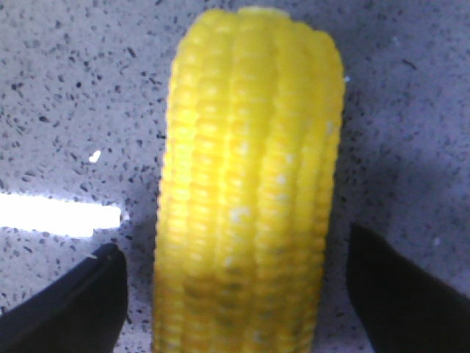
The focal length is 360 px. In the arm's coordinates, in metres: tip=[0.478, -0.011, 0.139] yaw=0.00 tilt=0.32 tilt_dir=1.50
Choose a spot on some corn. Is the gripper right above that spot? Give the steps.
Corn: pixel (257, 84)
Spot straight below the gripper: (241, 267)
Gap right in the image ≈ 0.003 m
Gap up in the image ≈ 0.053 m
Image right, in the arm's axes = (cos(yaw), sin(yaw)) = (cos(0.00), sin(0.00)) = (1.000, 0.000)
Image up, in the arm's axes = (-sin(yaw), cos(yaw)) = (0.000, 1.000)
Move = gap right × image right + gap up × image up = 0.003 × (1.000, 0.000) + 0.053 × (0.000, 1.000) = (0.003, 0.053) m
New position = tip + move = (0.478, -0.011) + (0.003, 0.053) = (0.481, 0.042) m
Length of the move = √(0.003² + 0.053²) = 0.053 m
Lined up (within 0.02 m)? 0.053 ≥ 0.02, so no
